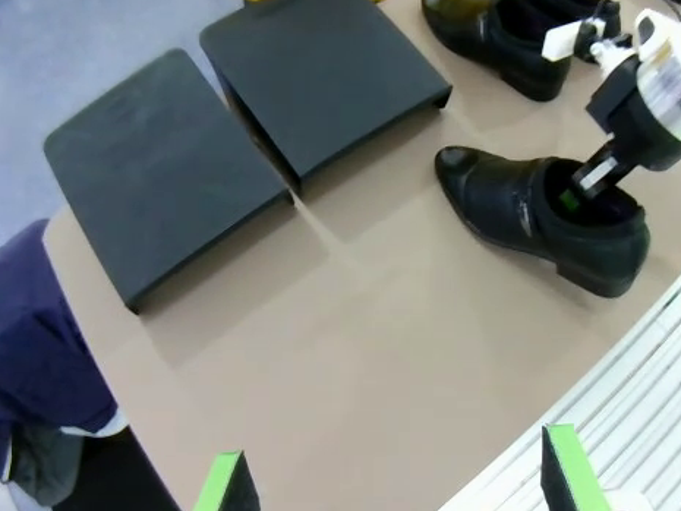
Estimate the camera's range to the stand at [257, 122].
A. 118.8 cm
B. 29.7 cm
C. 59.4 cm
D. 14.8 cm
C.
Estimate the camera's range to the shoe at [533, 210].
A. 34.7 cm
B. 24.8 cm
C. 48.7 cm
C.
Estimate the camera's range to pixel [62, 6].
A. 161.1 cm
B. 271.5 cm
B.
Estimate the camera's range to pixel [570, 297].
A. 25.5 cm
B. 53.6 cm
B.
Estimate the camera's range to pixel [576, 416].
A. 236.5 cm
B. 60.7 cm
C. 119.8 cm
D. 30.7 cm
B.
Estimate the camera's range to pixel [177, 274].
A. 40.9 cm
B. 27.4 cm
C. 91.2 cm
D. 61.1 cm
D.
